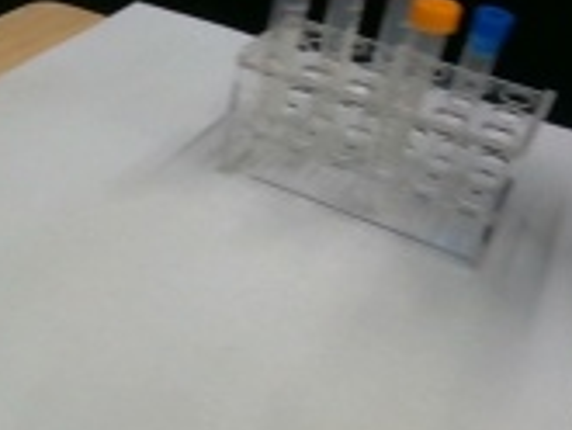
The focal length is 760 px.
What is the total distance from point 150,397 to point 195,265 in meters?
0.089

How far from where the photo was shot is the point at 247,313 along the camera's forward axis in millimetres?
347

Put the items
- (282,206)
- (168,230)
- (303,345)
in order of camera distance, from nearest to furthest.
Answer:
(303,345)
(168,230)
(282,206)

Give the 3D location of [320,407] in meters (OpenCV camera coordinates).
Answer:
(0.013, 0.079, 0.309)

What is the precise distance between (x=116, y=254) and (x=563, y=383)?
21.4 centimetres

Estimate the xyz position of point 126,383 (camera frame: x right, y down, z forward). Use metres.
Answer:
(-0.065, 0.069, 0.299)

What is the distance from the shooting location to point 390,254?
40.4 centimetres

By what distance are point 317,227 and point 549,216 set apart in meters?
0.146

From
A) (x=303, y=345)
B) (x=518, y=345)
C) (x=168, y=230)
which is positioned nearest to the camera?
(x=303, y=345)

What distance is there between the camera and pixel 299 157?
1.451 ft

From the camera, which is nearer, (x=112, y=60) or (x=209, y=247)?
(x=209, y=247)

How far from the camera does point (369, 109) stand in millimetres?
402

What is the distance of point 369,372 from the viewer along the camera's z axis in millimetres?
331

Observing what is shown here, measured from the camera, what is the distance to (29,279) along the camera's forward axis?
338 millimetres

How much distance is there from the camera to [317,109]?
0.415 metres

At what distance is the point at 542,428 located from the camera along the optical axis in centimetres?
32.4

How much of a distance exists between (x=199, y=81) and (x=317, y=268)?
21.0 centimetres

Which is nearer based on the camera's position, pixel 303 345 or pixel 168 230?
pixel 303 345

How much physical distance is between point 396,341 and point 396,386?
0.093 ft

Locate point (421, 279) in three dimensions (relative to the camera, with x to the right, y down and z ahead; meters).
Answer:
(0.067, 0.033, 0.392)

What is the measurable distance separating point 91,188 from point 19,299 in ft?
0.319

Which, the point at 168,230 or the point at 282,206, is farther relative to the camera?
the point at 282,206

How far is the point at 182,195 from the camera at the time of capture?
1.369 feet
